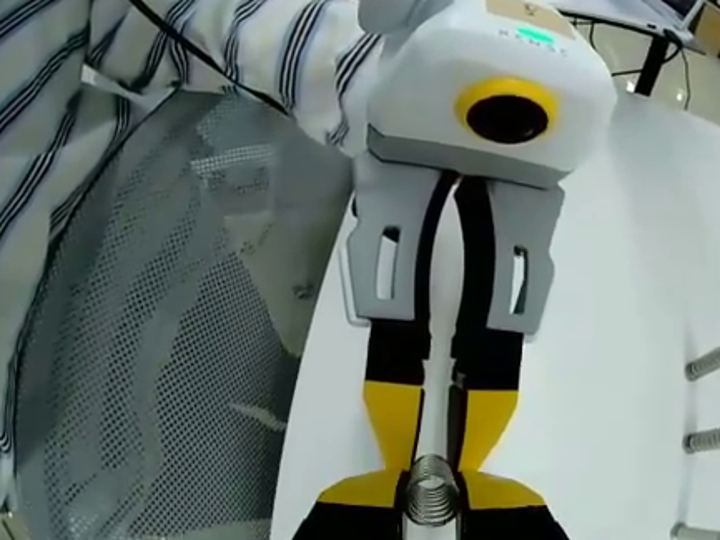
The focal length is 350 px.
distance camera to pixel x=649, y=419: 17.5 cm.
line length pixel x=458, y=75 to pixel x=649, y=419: 26.2 cm.
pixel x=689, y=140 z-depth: 31.2 cm.
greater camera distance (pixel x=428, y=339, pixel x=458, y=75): Pixel x=428, y=339.
